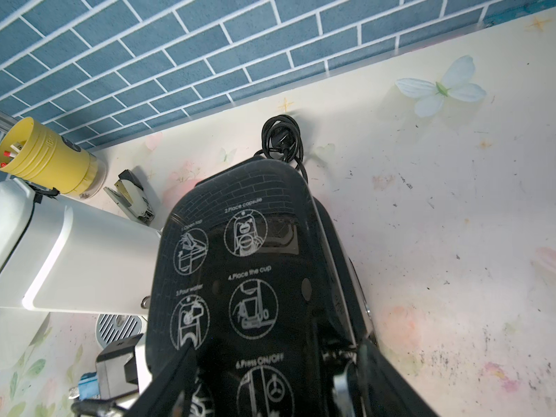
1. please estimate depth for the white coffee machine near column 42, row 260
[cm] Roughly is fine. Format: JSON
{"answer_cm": 22}
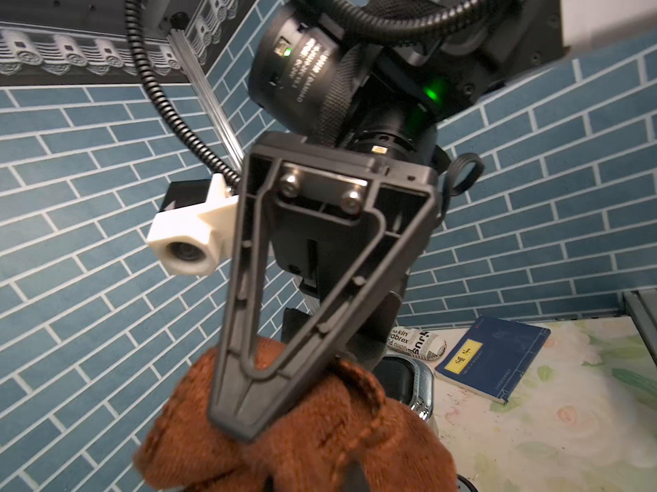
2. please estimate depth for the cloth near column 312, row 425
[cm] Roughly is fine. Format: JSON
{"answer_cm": 7}
